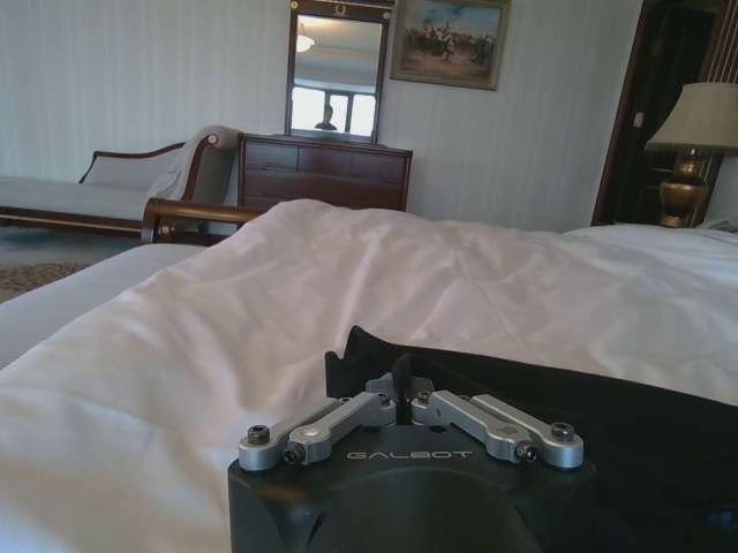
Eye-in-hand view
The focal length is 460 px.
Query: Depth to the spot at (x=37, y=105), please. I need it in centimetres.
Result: About 336.2 centimetres.
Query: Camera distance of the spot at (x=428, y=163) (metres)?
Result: Maybe 3.557 metres.
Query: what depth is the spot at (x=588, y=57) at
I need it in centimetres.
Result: Approximately 337.5 centimetres.
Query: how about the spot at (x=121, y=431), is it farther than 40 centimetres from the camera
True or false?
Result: False.
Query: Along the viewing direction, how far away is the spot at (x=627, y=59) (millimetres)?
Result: It's 3383 millimetres away.
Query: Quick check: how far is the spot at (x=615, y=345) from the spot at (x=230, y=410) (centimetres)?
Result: My estimate is 46.4 centimetres.
